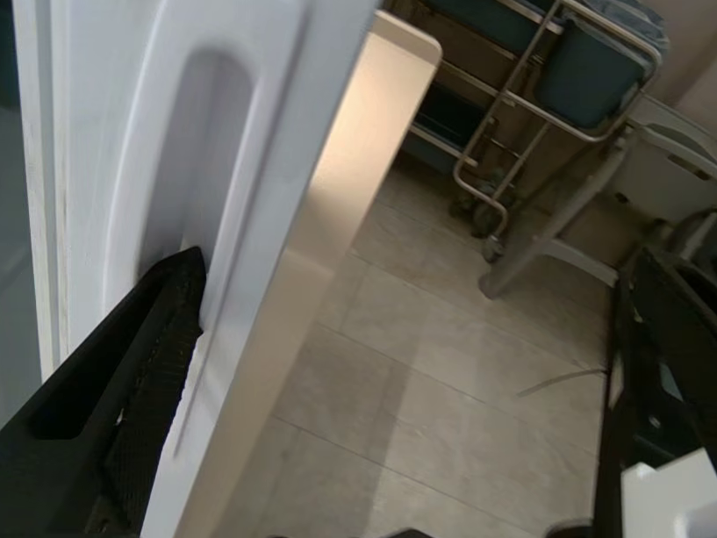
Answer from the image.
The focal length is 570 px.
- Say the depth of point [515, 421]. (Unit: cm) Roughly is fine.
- 164cm
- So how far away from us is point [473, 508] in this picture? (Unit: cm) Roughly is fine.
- 142cm
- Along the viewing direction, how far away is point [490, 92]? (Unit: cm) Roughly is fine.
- 167cm
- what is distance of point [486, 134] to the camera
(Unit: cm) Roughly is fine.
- 177cm
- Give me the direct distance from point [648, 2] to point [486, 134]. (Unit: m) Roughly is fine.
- 0.55m
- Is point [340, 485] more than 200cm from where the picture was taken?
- no
